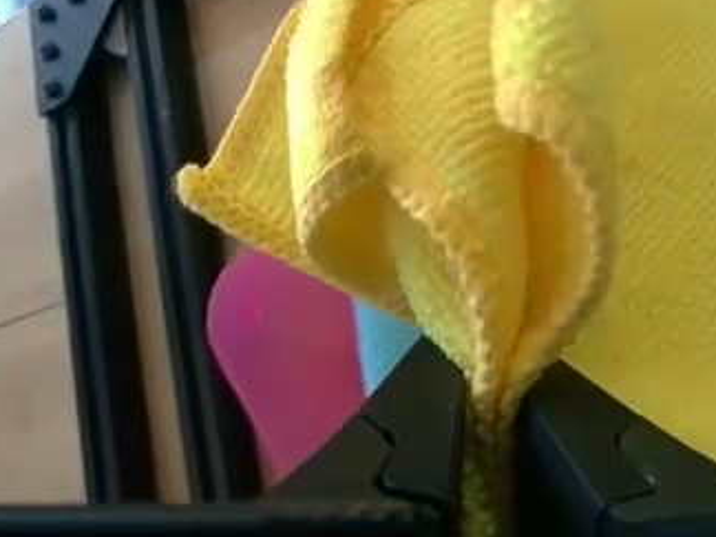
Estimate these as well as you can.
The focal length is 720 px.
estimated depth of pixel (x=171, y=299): 29.8 centimeters
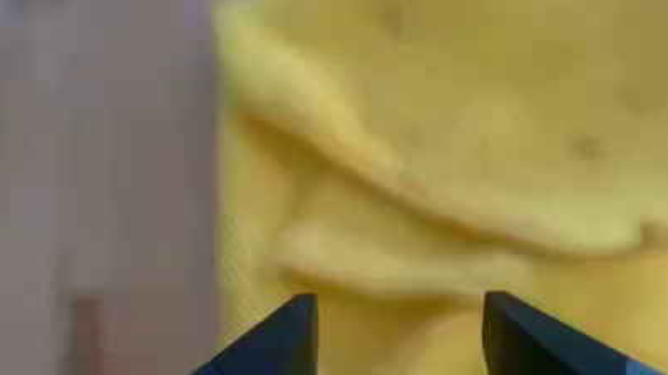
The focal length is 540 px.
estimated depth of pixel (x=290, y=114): 17.1 centimeters
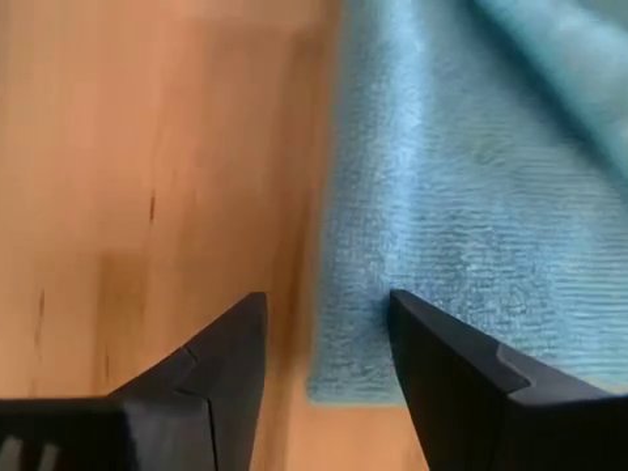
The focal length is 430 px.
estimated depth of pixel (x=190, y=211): 11.8 centimeters
